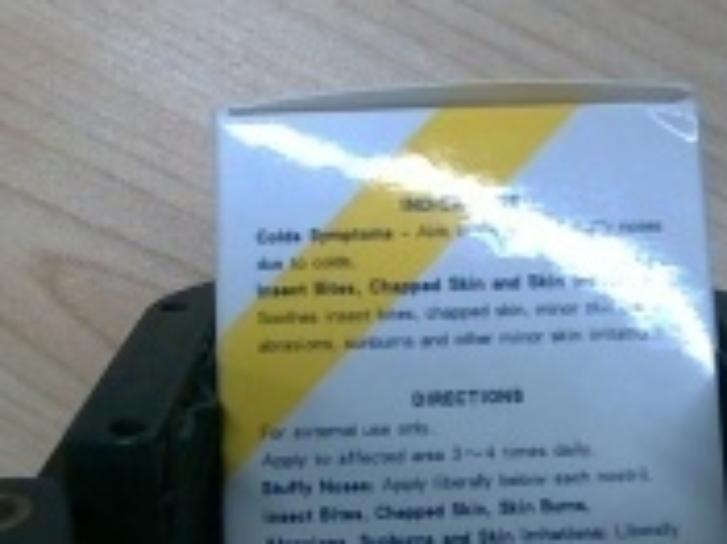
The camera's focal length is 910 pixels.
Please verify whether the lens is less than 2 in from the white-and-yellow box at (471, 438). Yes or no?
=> no
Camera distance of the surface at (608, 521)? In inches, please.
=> It's 3.1 in away.
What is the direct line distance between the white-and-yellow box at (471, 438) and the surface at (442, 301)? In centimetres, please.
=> Around 1.3 cm, point to point.
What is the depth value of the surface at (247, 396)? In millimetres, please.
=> The camera is 82 mm from the surface at (247, 396).
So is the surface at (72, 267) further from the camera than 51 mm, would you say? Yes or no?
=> yes
